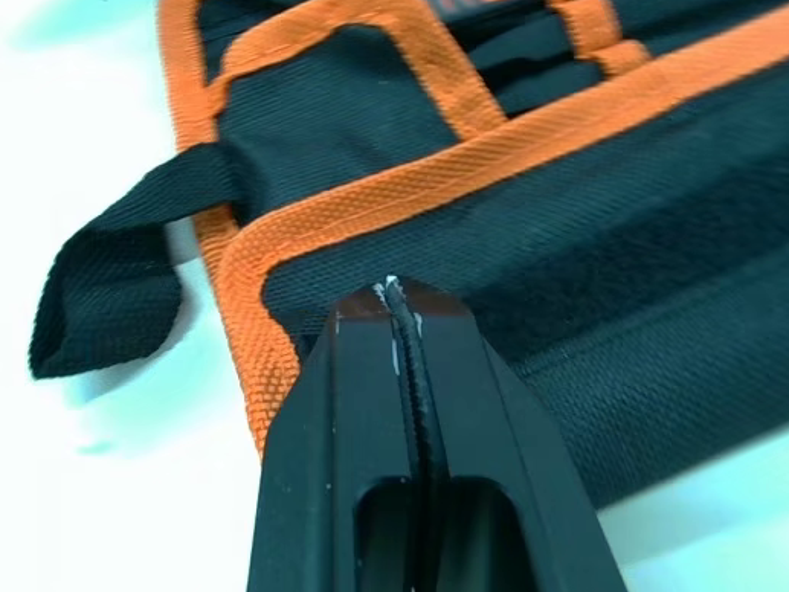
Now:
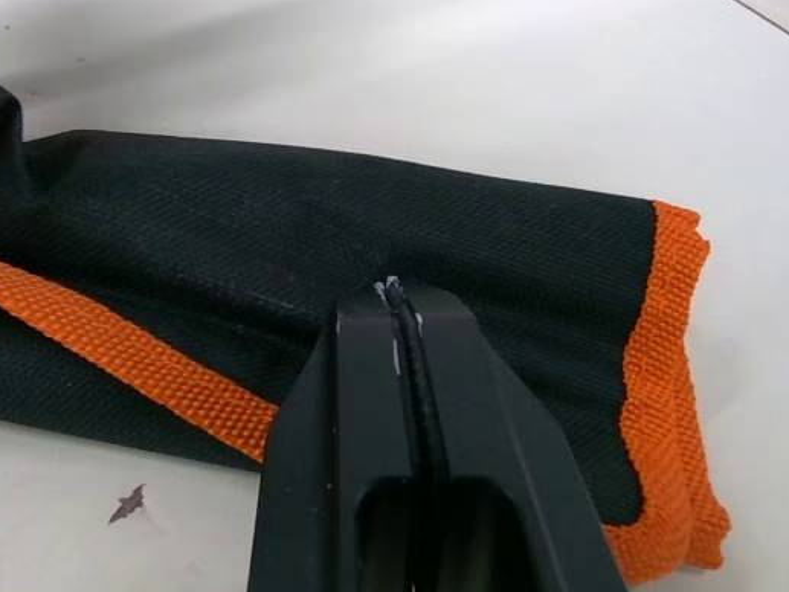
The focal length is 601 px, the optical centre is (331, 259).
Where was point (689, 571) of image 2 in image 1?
out of view
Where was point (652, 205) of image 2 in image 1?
out of view
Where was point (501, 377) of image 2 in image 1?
on the gripper
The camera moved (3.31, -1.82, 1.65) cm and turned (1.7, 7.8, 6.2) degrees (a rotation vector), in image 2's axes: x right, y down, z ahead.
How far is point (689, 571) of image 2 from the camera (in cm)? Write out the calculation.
Match in image 1: out of view, so can't triangulate
Depth ~ 8.8 cm
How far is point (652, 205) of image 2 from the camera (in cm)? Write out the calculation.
Match in image 1: out of view, so can't triangulate
Depth ~ 11.6 cm
